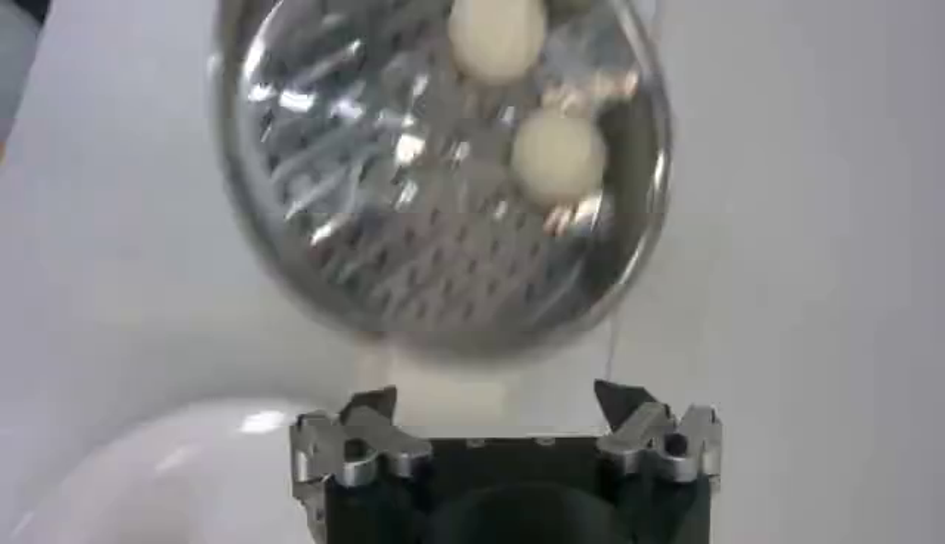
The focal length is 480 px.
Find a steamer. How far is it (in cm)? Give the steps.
Position in the image: (309, 265)
Endpoints: (229, 180), (666, 180)
Apparent size = 666 - 229 = 437 px
Actual size ~ 28.6 cm
Distance = focal length * actual size / apparent size = 480 * 28.6 / 437 = 31.4 cm
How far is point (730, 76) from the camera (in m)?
0.58
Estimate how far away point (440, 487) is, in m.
0.12
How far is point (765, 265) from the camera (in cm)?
60.1
